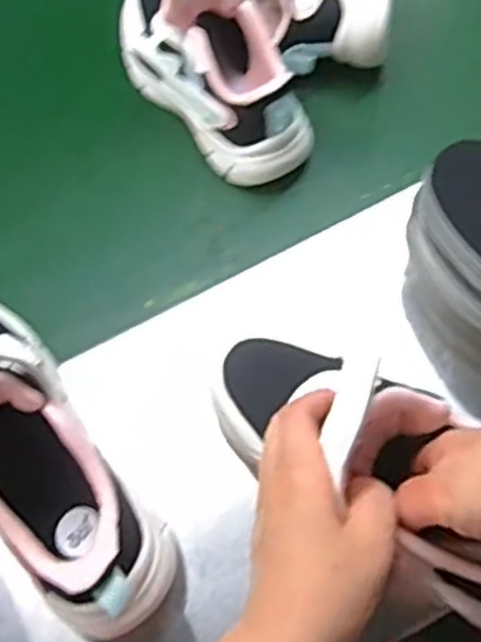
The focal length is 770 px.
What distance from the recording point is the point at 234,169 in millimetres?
590

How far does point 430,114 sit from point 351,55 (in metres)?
0.081

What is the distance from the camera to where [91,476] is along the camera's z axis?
16.49 inches

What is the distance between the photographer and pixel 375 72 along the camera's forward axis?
25.04 inches

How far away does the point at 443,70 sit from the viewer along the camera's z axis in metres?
0.638

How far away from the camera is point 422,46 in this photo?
647 millimetres

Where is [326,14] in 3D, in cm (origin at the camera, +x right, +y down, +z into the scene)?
(6.8, -24.4, 59.3)

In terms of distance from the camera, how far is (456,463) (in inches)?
13.77

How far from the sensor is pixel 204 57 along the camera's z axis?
0.549 metres

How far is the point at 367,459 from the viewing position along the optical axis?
1.369 ft

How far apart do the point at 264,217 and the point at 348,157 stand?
0.087 meters

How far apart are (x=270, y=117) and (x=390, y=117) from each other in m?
0.137

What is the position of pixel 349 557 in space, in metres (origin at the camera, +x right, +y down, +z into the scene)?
(0.045, 0.098, 0.351)

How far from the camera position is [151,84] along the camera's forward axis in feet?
2.056

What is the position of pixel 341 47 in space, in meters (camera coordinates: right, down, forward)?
(0.081, -0.220, 0.604)
